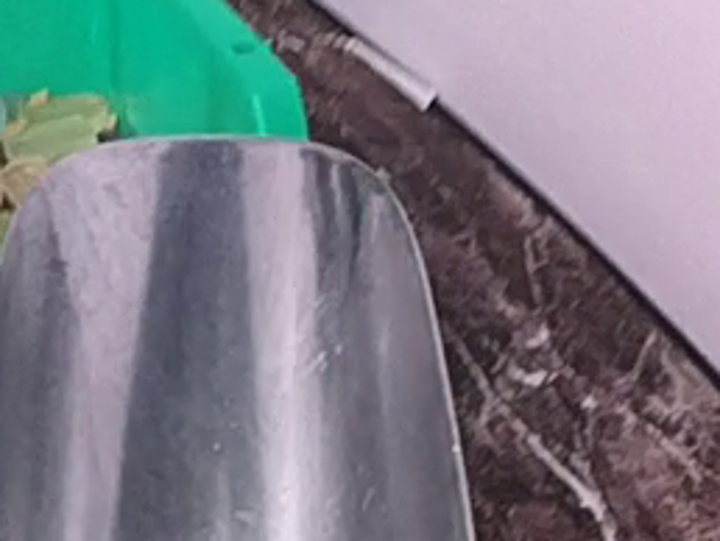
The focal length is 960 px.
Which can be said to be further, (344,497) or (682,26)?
(682,26)

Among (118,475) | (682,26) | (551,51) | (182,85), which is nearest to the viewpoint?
(118,475)

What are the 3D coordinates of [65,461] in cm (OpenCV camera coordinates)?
(-3.5, 2.3, 10.8)

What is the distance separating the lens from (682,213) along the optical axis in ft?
1.769

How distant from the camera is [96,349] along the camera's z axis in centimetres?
11.9

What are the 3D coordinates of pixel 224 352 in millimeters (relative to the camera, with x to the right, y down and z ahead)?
(-18, 11, 123)

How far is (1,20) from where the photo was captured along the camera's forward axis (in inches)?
10.48

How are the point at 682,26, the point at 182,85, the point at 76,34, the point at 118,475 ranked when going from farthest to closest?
the point at 682,26 → the point at 76,34 → the point at 182,85 → the point at 118,475

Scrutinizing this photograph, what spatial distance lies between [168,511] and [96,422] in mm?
15

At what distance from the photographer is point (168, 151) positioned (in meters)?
0.137

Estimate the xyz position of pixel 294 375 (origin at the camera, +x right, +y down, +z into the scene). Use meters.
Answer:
(-0.008, 0.013, 0.122)

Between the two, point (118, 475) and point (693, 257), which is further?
point (693, 257)

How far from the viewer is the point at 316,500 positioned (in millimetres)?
111

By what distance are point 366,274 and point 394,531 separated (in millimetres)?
37

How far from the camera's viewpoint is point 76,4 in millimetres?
275

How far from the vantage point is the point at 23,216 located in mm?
126

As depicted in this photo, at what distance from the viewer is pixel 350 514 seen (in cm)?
11.0

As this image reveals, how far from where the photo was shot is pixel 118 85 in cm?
27.7

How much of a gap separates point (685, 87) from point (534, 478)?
0.223 metres

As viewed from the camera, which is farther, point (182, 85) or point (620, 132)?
point (620, 132)

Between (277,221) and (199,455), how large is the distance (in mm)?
37

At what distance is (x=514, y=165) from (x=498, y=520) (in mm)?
235

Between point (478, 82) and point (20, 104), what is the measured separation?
1.115ft
